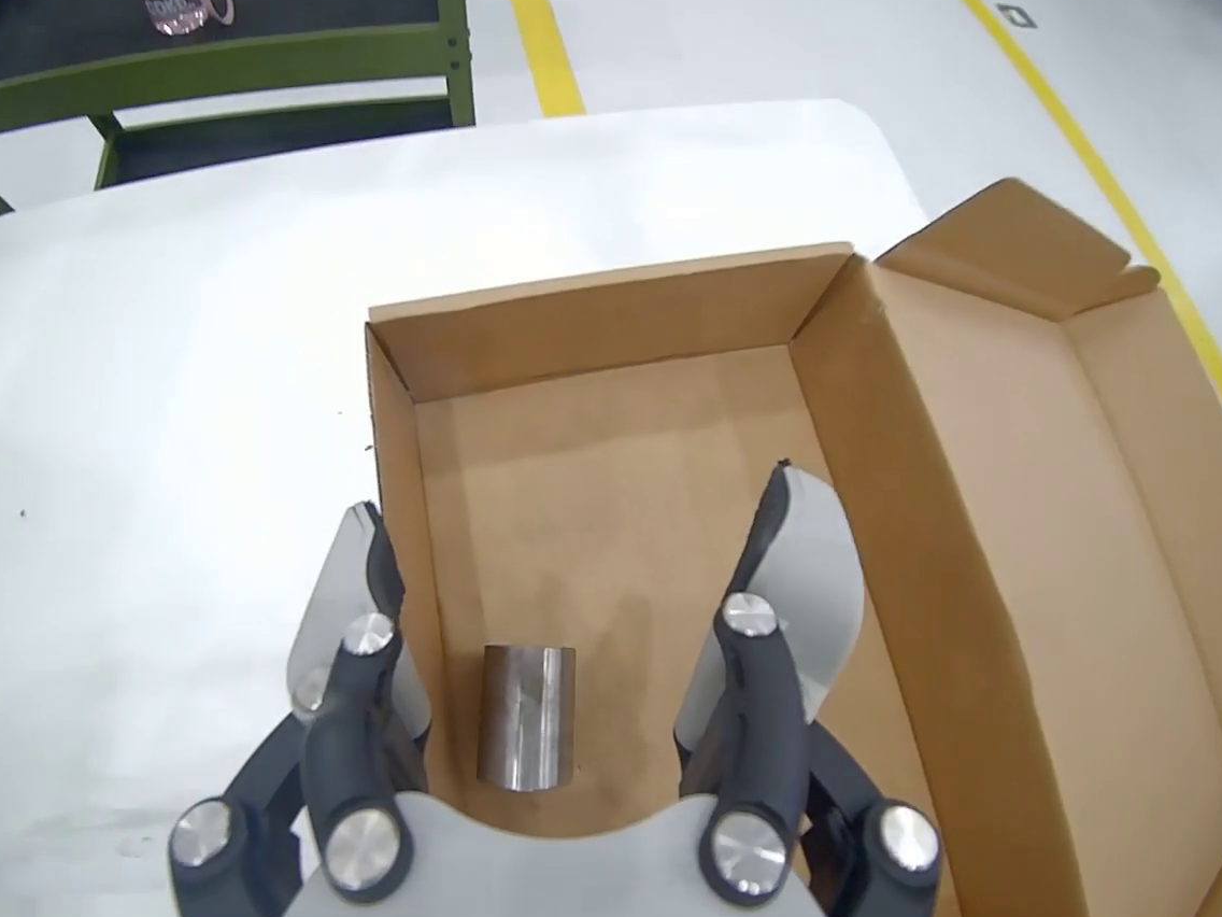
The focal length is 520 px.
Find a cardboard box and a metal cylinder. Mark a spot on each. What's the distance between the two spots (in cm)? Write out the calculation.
Cardboard box: pixel (1067, 669), depth ≈ 17.7 cm
Metal cylinder: pixel (527, 685), depth ≈ 19.0 cm
Gap in the image plane ≈ 20.1 cm
Depth gap = 19.0 − 17.7 = 1.3 cm
Distance = √(gap in the image plane² + depth gap²) = √(20.1² + 1.3²) = 20.1 cm
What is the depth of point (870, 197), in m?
0.312
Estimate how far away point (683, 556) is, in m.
0.242
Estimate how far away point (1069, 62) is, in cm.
126.9
